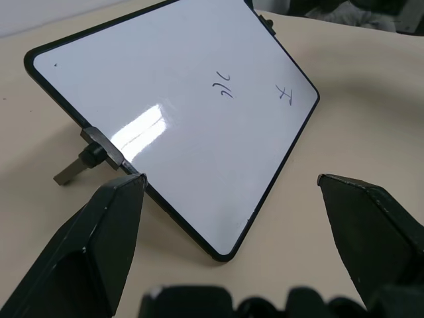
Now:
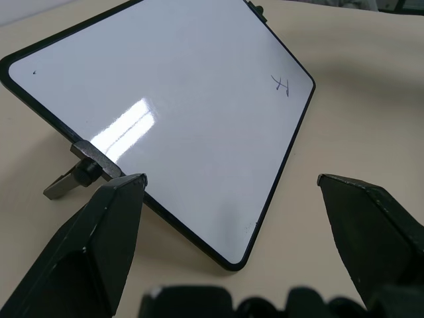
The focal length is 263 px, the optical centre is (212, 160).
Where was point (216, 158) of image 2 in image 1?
[214, 156]
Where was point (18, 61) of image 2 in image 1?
[43, 54]
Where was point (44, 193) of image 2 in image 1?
[54, 178]
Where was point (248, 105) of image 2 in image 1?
[250, 110]
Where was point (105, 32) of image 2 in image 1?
[121, 34]
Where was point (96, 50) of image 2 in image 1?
[112, 49]
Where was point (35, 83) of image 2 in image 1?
[55, 73]
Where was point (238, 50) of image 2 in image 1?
[244, 59]
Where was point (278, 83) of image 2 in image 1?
[282, 92]
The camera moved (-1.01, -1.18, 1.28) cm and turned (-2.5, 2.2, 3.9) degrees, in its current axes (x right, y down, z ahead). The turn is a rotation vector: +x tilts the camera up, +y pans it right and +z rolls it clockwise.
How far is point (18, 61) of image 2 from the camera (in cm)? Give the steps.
In image 1: (43, 54)
Lens distortion: small
Corrected for the turn = (43, 54) rotated by (2.5, -2.2, -3.9) degrees = (17, 50)
Shift in y = 50 - 61 = -11 px
Pixels from centre = 50 - 160 = -110 px
Depth = (focal length * move down - pixels from centre * move ahead) / shift = (263 * (-1.18) - (-110) * 1.28) / (-11) = (-310.34 - (-140.8)) / (-11) = -169.54 / (-11) = 15.4 cm
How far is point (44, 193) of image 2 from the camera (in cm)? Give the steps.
In image 1: (54, 178)
Lens distortion: small
Corrected for the turn = (54, 178) rotated by (2.5, -2.2, -3.9) degrees = (42, 178)
Shift in y = 178 - 193 = -15 px
Pixels from centre = 178 - 160 = 18 px
Depth = (focal length * move down - pixels from centre * move ahead) / shift = (263 * (-1.18) - 18 * 1.28) / (-15) = (-310.34 - 23.04) / (-15) = -333.38 / (-15) = 22.2 cm
